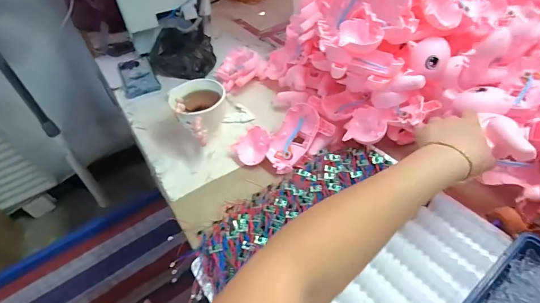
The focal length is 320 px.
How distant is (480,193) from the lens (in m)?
0.574

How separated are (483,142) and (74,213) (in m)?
1.680

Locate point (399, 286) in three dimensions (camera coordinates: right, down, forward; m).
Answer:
(0.165, 0.172, 0.410)

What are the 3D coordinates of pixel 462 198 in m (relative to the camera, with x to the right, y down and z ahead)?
(0.364, 0.089, 0.602)

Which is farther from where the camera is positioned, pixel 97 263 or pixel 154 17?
pixel 97 263

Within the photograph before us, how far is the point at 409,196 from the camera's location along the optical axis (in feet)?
0.973

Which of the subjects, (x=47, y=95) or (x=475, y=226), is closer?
(x=475, y=226)

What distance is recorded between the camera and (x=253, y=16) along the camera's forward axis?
3.454ft

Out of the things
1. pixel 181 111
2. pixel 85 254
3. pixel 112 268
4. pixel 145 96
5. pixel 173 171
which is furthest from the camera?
pixel 112 268

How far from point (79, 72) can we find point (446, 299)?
138.8 centimetres

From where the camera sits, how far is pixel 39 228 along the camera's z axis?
1.462 metres

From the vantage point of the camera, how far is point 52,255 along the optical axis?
0.823m

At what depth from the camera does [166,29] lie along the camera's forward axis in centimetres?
81.2

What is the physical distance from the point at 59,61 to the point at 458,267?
4.449 ft

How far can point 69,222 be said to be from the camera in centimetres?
152.7

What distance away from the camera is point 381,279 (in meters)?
0.418

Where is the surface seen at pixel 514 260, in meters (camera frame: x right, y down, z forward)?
(0.283, 0.126, 0.370)

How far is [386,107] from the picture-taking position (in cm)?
52.9

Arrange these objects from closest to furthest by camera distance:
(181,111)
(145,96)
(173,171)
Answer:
(181,111) → (173,171) → (145,96)

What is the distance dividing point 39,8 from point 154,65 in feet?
1.838

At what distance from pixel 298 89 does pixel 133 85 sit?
0.394 m

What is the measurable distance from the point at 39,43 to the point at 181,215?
3.211ft

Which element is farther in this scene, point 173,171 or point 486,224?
point 173,171
